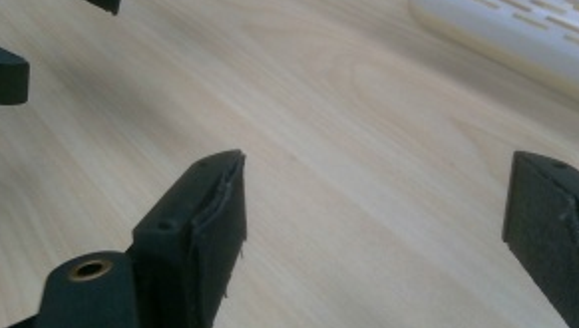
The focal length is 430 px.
### Of the spot at pixel (536, 269) and the spot at pixel (341, 136), which has the smaller depth?
spot at pixel (536, 269)

### What is the depth separation between the spot at pixel (311, 209) and the spot at pixel (207, 6), the farther of the two? Measure in inches. Number only.
4.5

### Is the spot at pixel (100, 12) at less than 10 inches from the camera?
no

### In this image, which is closer: the spot at pixel (361, 245) or the spot at pixel (134, 267)?
spot at pixel (134, 267)

